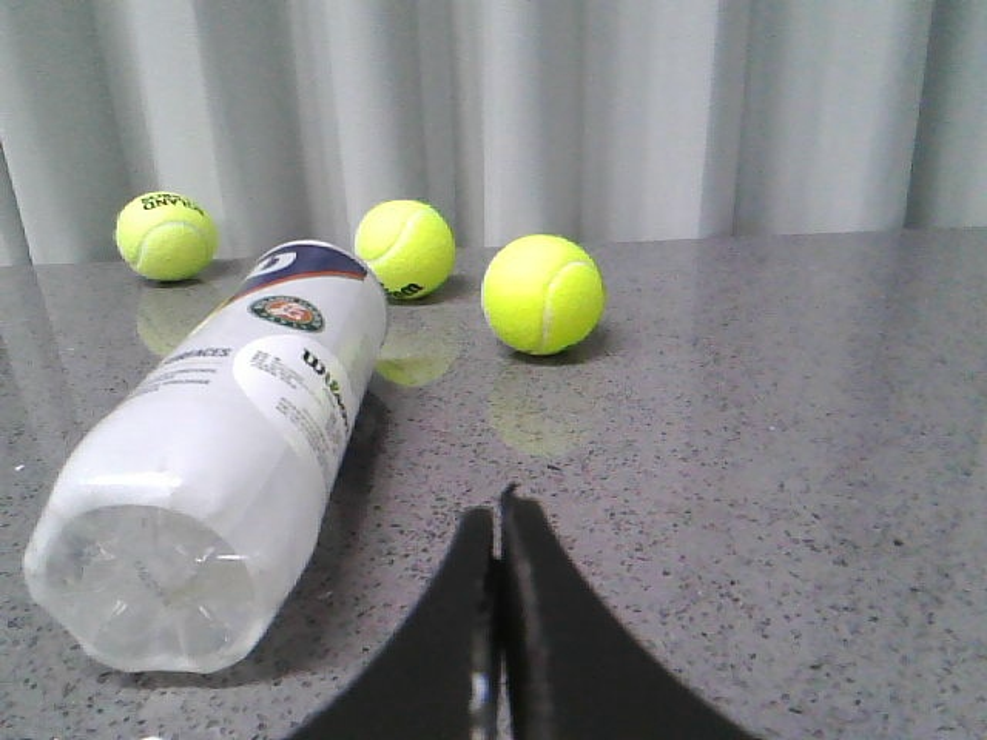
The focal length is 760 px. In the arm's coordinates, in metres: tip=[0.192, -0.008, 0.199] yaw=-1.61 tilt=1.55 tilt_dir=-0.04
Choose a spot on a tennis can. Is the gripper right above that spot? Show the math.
Tennis can: pixel (233, 447)
Going straight down, the gripper lands: below the image
Offset right in the image ≈ -0.075 m
Offset up in the image ≈ 0.087 m
Image right, in the arm's axes = (cos(yaw), sin(yaw)) = (cos(-1.61), sin(-1.61)) = (-0.039, -0.999)
Image up, in the arm's axes = (-sin(yaw), cos(yaw)) = (0.999, -0.039)
Move = offset right × image right + offset up × image up = -0.075 × (-0.039, -0.999) + 0.087 × (0.999, -0.039) = (0.090, 0.072) m
New position = tip + move = (0.192, -0.008) + (0.090, 0.072) = (0.282, 0.064) m
Distance to move = √(0.090² + 0.072²) = 0.115 m
Lined up (within 0.02 m)? 0.115 ≥ 0.02, so no
